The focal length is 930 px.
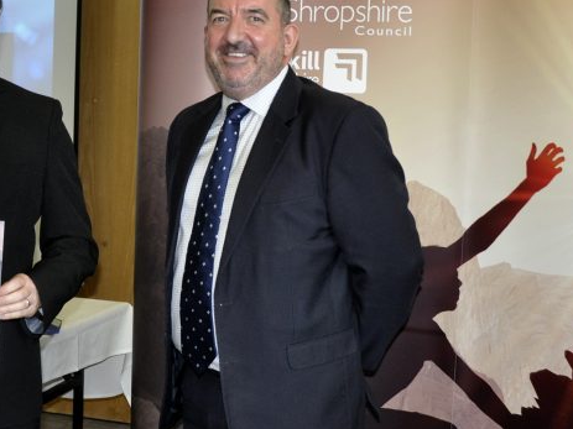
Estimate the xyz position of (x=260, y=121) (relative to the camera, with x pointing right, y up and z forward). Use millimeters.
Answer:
(-55, 194, 1926)

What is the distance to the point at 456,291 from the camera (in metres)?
2.63

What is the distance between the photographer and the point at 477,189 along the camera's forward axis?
2.61m

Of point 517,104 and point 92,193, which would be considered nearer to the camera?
point 517,104

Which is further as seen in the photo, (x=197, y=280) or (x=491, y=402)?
(x=491, y=402)

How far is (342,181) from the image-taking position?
180cm

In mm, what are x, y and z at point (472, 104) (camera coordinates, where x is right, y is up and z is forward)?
(510, 305, 2599)

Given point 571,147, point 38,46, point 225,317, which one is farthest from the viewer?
point 38,46

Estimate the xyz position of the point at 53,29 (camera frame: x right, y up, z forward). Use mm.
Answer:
(-1190, 949, 4635)

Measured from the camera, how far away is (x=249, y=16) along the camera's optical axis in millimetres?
1868

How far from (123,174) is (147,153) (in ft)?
7.14

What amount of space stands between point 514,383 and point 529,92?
31.2 inches

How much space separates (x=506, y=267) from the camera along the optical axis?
8.53 ft

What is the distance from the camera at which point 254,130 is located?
1931mm

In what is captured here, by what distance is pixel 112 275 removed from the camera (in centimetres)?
495

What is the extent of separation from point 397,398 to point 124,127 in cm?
265

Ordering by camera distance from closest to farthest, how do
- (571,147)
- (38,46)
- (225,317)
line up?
(225,317), (571,147), (38,46)

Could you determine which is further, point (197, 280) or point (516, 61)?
point (516, 61)

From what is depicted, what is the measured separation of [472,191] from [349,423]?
3.17 feet

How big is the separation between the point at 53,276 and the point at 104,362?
213 cm

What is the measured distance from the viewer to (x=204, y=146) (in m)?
2.06

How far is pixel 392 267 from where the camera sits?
1833 millimetres

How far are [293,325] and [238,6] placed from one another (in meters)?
0.65
